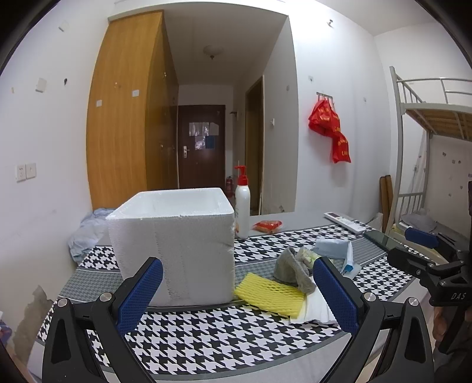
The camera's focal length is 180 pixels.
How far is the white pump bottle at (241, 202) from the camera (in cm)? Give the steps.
Physical span ~ 20.0 cm
Edge pixels: (241, 238), (243, 165)
Apparent span = sqrt((243 - 241)**2 + (238 - 165)**2) = 73 px
Depth = focal length * physical span / apparent span = 180 * 20.0 / 73 = 49.3 cm
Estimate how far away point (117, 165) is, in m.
1.237
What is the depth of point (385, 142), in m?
1.680
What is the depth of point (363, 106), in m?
1.471
